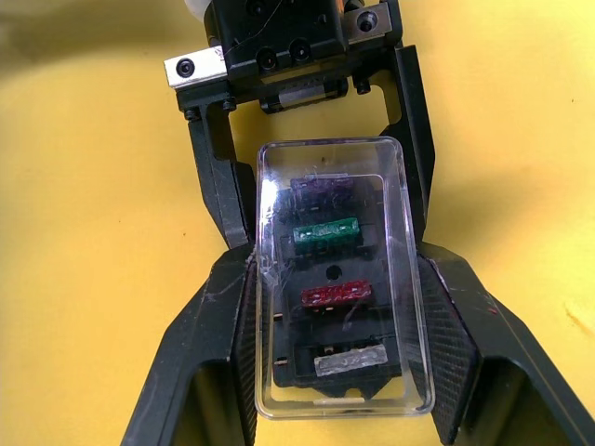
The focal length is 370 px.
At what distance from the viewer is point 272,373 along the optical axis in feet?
0.296

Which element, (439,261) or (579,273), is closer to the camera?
(439,261)

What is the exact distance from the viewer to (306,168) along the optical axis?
0.332ft

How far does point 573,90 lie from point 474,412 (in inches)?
5.40

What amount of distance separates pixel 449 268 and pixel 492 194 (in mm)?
77

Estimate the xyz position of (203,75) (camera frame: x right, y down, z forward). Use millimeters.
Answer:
(-31, -47, 118)

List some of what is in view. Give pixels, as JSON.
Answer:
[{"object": "clear cover", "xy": [280, 280]}]

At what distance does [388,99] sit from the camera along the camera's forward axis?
0.436 ft

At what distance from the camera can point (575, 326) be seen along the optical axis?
0.125 meters

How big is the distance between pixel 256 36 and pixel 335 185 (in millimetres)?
50

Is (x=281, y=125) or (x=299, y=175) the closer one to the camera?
(x=299, y=175)

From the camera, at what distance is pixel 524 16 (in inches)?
5.97

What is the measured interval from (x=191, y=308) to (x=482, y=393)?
53mm

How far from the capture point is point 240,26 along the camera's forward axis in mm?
106

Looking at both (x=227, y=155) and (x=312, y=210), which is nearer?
(x=312, y=210)

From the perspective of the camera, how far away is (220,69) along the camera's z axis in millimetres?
118

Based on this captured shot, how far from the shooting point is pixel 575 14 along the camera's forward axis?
14.9 cm

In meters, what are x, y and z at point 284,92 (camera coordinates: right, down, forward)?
(-0.005, -0.049, 0.140)
